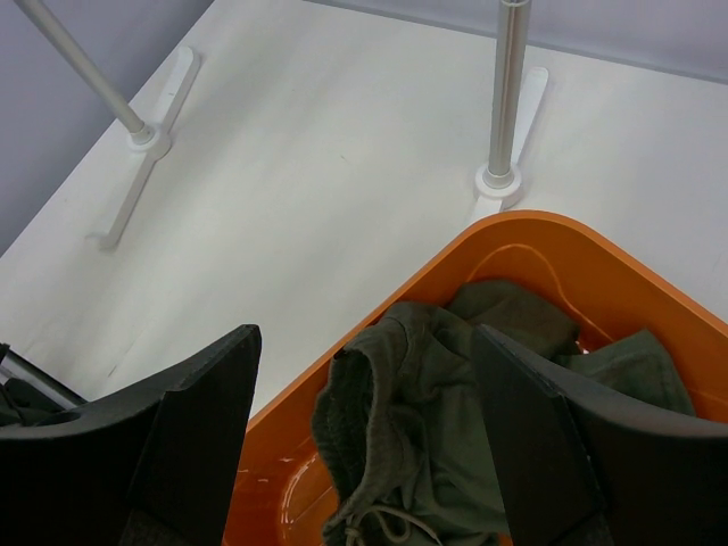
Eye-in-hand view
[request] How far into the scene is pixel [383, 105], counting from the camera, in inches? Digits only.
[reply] 25
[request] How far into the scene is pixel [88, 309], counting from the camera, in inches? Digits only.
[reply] 23
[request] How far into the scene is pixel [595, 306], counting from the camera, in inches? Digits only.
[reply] 15
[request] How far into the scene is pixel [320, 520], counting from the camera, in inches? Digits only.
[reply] 17
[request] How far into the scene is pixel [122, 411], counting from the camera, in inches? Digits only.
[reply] 3
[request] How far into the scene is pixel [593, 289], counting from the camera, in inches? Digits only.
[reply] 15
